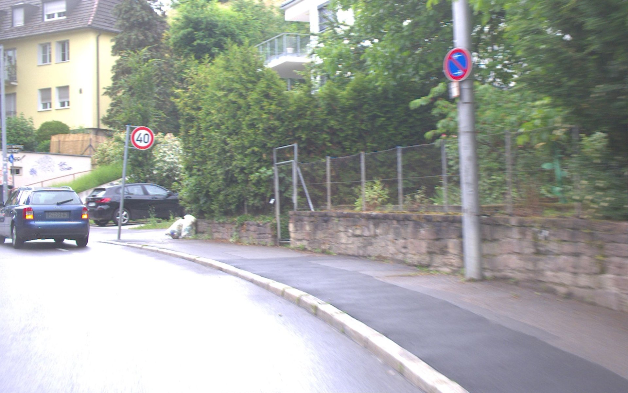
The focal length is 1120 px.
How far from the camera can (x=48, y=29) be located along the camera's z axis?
2724 inches

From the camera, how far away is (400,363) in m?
8.83

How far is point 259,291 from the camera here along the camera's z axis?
15.1 m

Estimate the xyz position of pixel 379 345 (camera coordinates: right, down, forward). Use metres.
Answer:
(0.58, 1.30, 9.62)

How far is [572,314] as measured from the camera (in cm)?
1076

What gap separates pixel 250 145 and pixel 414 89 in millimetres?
4023

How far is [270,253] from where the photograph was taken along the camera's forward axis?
21180mm

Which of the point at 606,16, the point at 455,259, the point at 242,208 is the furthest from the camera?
the point at 242,208

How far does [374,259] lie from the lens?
1917 cm

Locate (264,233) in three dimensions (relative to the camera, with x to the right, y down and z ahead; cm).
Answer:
(-109, 94, 2548)

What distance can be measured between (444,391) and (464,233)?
25.7 ft

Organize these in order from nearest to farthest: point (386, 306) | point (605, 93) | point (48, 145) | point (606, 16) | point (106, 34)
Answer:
point (606, 16)
point (605, 93)
point (386, 306)
point (48, 145)
point (106, 34)

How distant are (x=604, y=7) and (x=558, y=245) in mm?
3627

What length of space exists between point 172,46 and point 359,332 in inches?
2130

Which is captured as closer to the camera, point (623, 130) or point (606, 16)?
point (606, 16)

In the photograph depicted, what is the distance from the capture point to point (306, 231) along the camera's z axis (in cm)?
2271

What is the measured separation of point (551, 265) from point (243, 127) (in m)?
14.5

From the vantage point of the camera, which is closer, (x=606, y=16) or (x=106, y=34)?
(x=606, y=16)

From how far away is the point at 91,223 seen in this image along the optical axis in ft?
84.0

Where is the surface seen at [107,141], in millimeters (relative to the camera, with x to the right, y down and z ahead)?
(-10784, -2658, 59235)

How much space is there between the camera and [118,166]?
161 ft

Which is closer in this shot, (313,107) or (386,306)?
(386,306)

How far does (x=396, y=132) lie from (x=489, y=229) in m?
11.8
